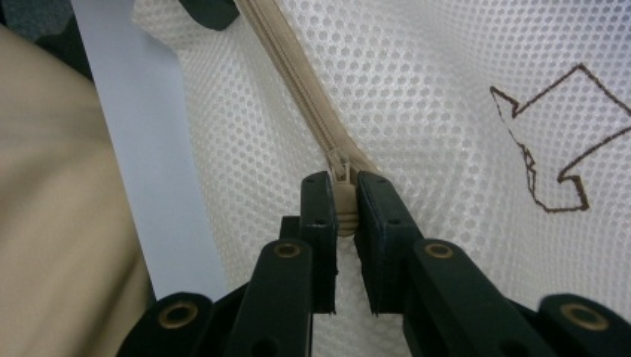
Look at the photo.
For my depth test, please say which of the spot at pixel 100,75 and the spot at pixel 594,72 is the farther object. Answer: the spot at pixel 100,75
For my depth test, please say which of the spot at pixel 67,87 and the spot at pixel 365,49 is the farther object. Answer: the spot at pixel 67,87
For my depth test, please say which of the spot at pixel 283,293 and the spot at pixel 557,42 is the farther object. Answer: the spot at pixel 557,42
